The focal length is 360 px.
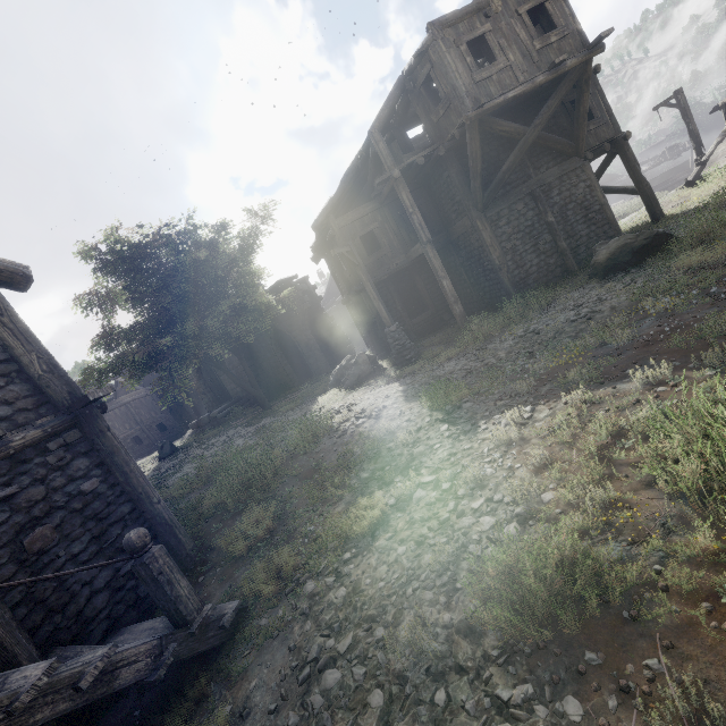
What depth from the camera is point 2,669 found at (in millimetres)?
4336

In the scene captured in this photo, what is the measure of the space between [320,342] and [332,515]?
21355 millimetres

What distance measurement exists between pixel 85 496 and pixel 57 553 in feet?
2.85

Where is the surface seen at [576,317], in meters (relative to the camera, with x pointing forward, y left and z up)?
(9.59, -5.65, 1.21)

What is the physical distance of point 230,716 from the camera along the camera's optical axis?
3641mm

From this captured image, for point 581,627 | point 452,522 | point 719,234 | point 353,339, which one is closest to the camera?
point 581,627

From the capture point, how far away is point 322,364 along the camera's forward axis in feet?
77.8

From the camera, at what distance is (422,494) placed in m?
5.50

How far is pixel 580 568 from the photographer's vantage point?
2.96 metres

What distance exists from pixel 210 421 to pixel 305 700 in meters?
23.5

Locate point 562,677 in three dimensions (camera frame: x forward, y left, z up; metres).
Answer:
(2.54, -1.40, -2.21)

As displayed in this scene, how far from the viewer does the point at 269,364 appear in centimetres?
2552

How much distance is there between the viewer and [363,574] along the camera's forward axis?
456cm

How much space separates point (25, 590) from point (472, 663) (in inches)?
228

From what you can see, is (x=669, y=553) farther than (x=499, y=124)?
No

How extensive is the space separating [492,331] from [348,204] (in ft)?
34.1

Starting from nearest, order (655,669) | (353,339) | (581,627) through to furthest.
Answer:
1. (655,669)
2. (581,627)
3. (353,339)

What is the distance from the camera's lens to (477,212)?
13.9 meters

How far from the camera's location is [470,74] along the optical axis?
11570 mm

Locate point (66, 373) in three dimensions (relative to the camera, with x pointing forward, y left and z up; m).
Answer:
(6.40, 5.23, -0.19)

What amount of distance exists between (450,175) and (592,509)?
13.5m

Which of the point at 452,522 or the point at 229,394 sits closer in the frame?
the point at 452,522

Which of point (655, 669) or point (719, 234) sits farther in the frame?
point (719, 234)
